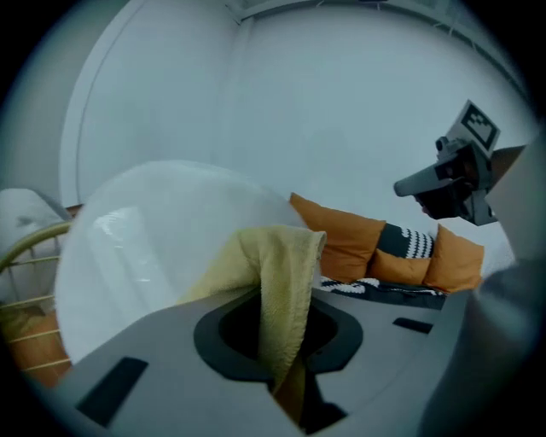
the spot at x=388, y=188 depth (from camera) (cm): 61
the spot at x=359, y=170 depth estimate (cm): 65
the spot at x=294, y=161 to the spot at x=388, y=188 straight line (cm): 61
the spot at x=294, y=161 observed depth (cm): 79
